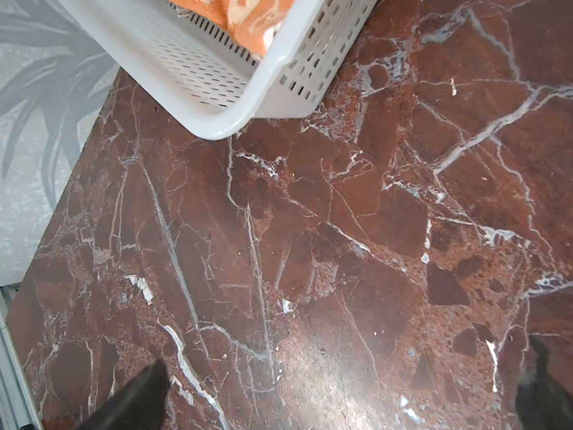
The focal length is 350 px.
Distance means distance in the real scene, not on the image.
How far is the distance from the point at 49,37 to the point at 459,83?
1.640 feet

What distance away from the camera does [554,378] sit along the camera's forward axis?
186mm

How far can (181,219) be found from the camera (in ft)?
1.26

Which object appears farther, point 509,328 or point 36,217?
point 36,217

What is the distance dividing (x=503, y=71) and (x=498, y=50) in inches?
0.58

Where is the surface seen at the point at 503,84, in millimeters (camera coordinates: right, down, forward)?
(142, -80, 205)

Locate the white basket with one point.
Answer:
[282,82]

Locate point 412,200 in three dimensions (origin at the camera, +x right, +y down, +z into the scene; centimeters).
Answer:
(9.0, -1.0, 23.8)

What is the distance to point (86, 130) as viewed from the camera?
1.856 feet

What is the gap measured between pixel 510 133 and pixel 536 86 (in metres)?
0.03

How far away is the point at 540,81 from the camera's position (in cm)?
19.3

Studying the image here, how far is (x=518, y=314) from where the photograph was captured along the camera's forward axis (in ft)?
0.65

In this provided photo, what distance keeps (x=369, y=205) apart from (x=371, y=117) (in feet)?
0.21

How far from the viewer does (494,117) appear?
8.20 inches

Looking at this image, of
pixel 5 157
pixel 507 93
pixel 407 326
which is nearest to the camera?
pixel 507 93

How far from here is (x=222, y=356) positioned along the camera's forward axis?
33.5 cm

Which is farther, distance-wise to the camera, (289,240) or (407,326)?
(289,240)

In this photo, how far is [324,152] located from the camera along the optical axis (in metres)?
0.28
